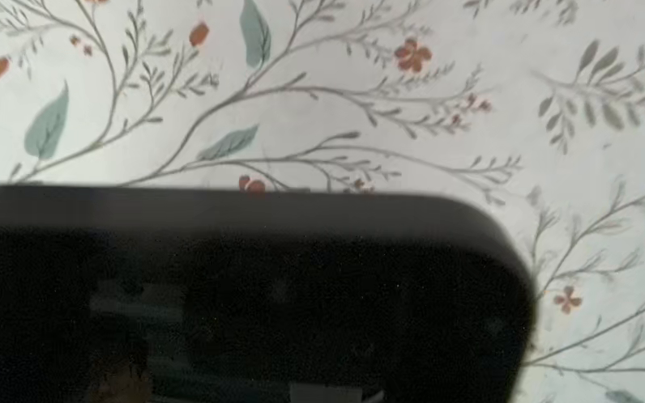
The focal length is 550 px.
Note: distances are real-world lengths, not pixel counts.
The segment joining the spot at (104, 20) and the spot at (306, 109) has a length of 9 cm.
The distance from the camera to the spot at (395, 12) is 23 cm.
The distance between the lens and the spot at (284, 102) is 23 cm.
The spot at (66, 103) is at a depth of 21 cm.
